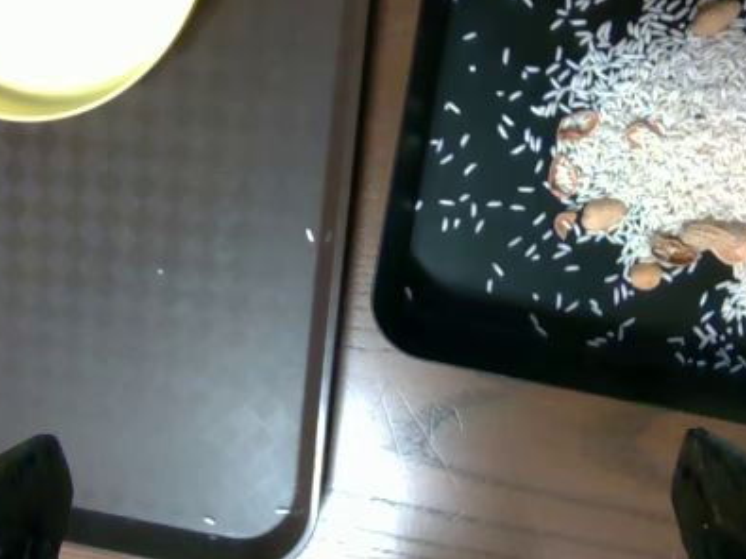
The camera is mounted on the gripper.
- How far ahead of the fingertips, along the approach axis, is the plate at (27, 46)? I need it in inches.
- 9.6 inches
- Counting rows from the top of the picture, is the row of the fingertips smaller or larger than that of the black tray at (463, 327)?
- larger
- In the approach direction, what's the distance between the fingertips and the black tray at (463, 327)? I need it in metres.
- 0.179 metres
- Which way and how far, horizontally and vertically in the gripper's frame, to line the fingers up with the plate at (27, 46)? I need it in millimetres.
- left: 165 millimetres; up: 43 millimetres
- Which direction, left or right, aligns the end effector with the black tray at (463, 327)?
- right
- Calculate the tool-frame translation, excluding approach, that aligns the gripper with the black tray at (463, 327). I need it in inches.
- right: 1.9 inches; down: 3.1 inches
